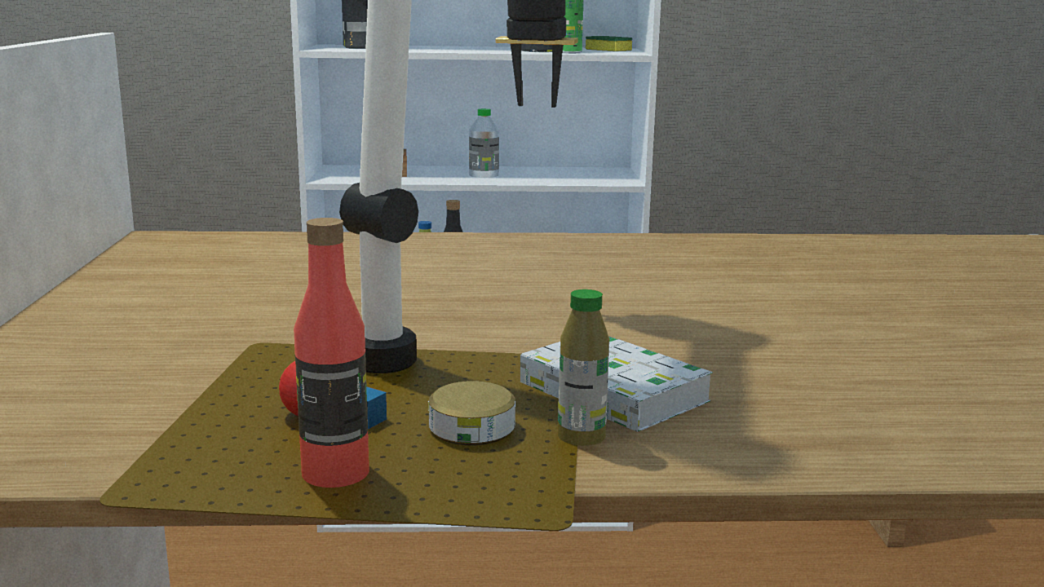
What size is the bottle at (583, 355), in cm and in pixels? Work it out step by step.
True size ≈ 15.1 cm
Edge pixels: (580, 445), (586, 289)
Size in the image = √((586 - 580)² + (445 - 289)²) = 156 px
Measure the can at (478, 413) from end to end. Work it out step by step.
True size ≈ 8.2 cm
Edge pixels: (429, 413), (515, 413)
Size in the image = 515 - 429 = 86 px
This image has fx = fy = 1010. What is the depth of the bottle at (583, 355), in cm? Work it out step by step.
Distance = focal length × true size / size in the image = 1010 × 15.1 / 156 = 97.8 cm
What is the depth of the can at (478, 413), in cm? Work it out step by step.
Distance = focal length × true size / size in the image = 1010 × 8.2 / 86 = 96.3 cm
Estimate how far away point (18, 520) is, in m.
0.863
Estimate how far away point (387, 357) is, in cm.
113.0
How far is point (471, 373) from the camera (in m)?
1.142
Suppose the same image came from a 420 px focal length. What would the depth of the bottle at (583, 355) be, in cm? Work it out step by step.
Distance = focal length × true size / size in the image = 420 × 15.1 / 156 = 40.7 cm
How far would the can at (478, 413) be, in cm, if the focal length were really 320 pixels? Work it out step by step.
Distance = focal length × true size / size in the image = 320 × 8.2 / 86 = 30.5 cm
